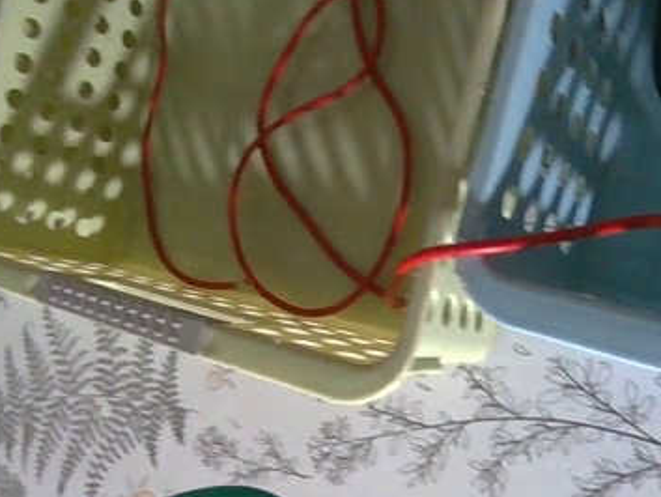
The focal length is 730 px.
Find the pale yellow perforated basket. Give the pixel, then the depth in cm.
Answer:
[266,357], 19.5 cm

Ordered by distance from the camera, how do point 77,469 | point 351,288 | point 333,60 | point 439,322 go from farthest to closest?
point 77,469 → point 333,60 → point 351,288 → point 439,322

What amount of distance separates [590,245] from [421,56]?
0.096m

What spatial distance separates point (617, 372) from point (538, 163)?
0.078 metres

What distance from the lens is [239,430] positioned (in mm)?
298

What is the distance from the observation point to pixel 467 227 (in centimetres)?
17.2

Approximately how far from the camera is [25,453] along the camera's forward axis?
0.365 metres

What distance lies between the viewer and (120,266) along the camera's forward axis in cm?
33.9

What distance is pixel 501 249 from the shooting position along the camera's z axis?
0.166 meters

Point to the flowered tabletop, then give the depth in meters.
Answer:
(602,460), 0.225 meters

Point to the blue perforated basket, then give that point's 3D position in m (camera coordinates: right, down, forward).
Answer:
[583,124], at (0.073, -0.036, 0.214)

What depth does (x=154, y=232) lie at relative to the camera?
0.334m

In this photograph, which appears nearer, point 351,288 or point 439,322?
point 439,322

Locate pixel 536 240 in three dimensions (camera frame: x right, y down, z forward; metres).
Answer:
(0.047, -0.002, 0.167)

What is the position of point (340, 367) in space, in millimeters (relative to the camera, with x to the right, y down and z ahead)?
(2, 30, 183)

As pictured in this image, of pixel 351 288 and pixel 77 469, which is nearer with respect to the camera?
pixel 351 288

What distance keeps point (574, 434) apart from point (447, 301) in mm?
74

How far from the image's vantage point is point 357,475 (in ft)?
0.875

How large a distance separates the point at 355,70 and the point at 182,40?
100 millimetres

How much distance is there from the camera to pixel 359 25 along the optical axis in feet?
0.952
